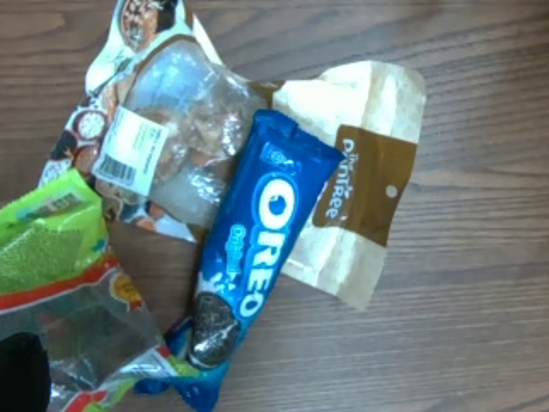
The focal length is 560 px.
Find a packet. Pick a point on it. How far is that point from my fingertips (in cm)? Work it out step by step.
Where the fingertips would meet: pixel (326, 367), depth ≈ 9.5 cm
Packet: pixel (288, 162), depth ≈ 31.7 cm
Forward = object depth - fingertip depth = 31.7 - 9.5 = 22.2 cm
Right of the fingertips ≈ -2.3 cm
Down from the fingertips ≈ -3.9 cm
Total distance = √(forward² + right² + down²) = √(22.2² + (-2.3)² + (-3.9)²) = 22.7 cm
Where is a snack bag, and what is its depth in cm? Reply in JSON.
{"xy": [28, 278], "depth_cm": 30.9}
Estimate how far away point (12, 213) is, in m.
0.310
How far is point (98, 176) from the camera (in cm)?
34.0
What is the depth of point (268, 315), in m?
0.380
